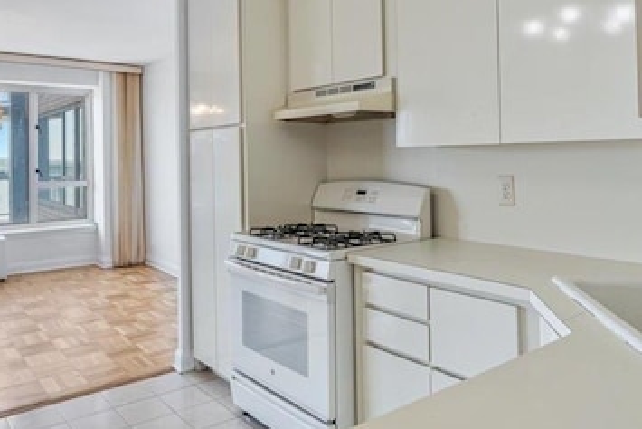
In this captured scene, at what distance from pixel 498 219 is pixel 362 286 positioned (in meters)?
0.67

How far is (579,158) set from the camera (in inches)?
81.5

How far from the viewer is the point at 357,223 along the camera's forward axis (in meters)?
2.71

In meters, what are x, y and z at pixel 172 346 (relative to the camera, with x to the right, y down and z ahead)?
(-1.02, 0.88, 3.56)

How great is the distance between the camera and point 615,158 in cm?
197

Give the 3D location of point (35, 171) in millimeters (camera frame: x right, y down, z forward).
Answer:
(-3345, -508, 5701)

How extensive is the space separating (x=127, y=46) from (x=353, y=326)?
3898 mm

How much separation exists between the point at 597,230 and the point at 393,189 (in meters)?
0.87

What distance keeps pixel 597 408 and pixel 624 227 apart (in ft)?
4.39

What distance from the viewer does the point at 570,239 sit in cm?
211

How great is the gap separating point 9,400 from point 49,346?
793 mm

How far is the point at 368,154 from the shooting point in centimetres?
279

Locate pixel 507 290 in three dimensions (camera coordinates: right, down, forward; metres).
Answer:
(0.55, 0.22, 1.65)

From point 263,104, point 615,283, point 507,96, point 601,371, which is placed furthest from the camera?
point 263,104

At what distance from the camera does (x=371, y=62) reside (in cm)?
235

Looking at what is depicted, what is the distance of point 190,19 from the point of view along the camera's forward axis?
296cm

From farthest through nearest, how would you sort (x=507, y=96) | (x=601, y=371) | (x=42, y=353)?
(x=42, y=353)
(x=507, y=96)
(x=601, y=371)

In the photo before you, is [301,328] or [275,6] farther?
[275,6]

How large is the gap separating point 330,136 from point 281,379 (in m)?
1.33

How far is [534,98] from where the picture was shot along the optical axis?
1836 mm

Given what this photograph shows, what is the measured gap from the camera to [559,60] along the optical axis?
1.75 metres

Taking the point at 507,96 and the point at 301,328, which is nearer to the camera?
the point at 507,96

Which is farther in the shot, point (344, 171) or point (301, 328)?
point (344, 171)
